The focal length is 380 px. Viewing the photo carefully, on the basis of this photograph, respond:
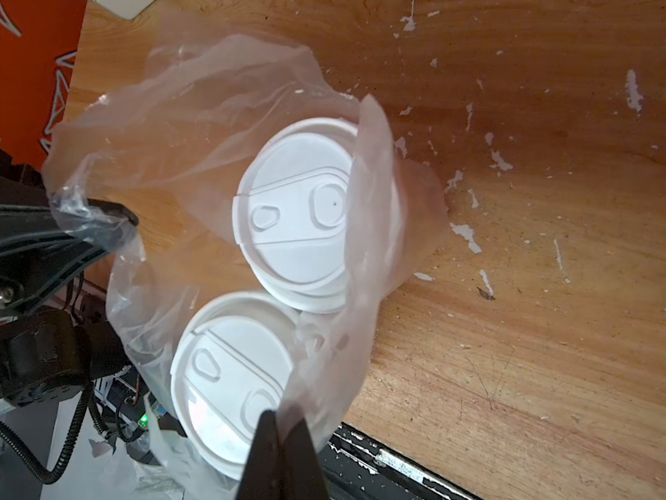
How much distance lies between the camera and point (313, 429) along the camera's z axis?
0.110m

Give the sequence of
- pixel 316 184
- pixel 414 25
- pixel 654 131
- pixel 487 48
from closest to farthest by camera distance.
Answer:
pixel 316 184 < pixel 654 131 < pixel 487 48 < pixel 414 25

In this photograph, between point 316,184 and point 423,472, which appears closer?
point 316,184

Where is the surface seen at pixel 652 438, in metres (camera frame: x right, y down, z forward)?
(0.199, 0.109, 0.285)

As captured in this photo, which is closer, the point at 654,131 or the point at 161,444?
the point at 654,131

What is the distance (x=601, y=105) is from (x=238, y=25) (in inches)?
14.59

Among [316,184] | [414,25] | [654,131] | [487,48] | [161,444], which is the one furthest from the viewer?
[161,444]

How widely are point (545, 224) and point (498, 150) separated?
6.3cm

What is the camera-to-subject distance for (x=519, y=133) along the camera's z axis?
316 millimetres

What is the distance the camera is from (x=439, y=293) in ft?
1.104

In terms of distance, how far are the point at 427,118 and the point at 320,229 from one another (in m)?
0.230

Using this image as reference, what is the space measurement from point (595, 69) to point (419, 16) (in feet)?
0.475

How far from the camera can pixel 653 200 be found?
285 millimetres

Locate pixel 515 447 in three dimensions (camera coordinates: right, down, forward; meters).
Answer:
(0.129, 0.132, 0.314)

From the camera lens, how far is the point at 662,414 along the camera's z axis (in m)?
0.283

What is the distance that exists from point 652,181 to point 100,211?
338 mm

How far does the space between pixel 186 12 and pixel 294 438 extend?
0.545m

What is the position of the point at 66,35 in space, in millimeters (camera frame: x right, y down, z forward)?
(-474, -355, 596)

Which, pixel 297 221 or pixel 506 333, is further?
pixel 506 333

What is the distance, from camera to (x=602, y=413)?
0.295m

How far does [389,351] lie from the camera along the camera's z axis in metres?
0.352

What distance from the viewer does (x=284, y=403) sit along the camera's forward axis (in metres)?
0.103

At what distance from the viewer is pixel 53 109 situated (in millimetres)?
607
